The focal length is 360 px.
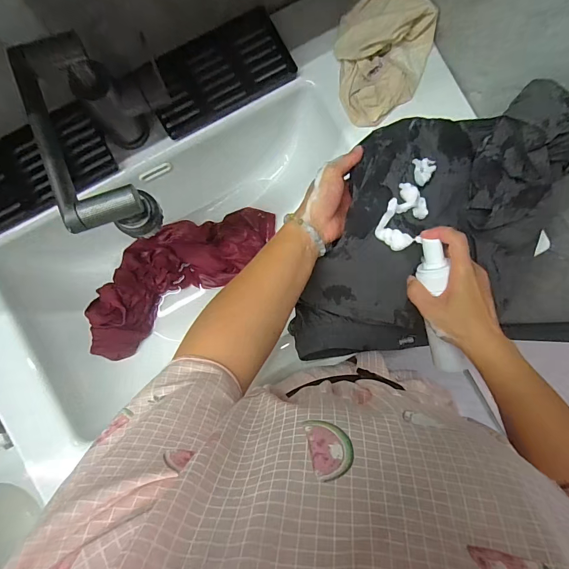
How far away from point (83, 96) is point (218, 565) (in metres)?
0.48

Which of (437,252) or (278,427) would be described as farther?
(437,252)

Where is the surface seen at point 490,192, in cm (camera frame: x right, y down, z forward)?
(24.2, -10.4, 42.2)

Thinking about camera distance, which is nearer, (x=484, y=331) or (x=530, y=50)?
(x=484, y=331)

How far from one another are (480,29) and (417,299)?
14.33 inches

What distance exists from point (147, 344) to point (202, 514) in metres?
0.48

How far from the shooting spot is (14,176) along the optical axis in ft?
1.76

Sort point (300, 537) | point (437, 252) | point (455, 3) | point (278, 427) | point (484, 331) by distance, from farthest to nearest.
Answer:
point (455, 3)
point (437, 252)
point (484, 331)
point (278, 427)
point (300, 537)

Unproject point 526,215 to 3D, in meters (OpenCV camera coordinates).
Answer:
(0.302, -0.082, 0.445)

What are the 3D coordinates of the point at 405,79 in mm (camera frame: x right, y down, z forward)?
(174, -287, 534)

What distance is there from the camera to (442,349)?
416 millimetres

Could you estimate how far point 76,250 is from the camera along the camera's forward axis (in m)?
0.59

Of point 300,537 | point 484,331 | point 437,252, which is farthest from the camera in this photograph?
point 437,252

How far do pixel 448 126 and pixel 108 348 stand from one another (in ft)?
1.91

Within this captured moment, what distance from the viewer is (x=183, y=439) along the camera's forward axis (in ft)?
0.74

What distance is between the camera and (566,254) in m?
0.59

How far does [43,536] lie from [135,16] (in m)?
0.54

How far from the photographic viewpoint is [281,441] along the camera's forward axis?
0.21 meters

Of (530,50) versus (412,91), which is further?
(412,91)

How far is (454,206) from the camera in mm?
457

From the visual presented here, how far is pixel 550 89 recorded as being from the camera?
366 mm

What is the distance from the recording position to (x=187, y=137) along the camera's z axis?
54.5 cm

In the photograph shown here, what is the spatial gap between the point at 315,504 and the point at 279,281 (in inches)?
8.94
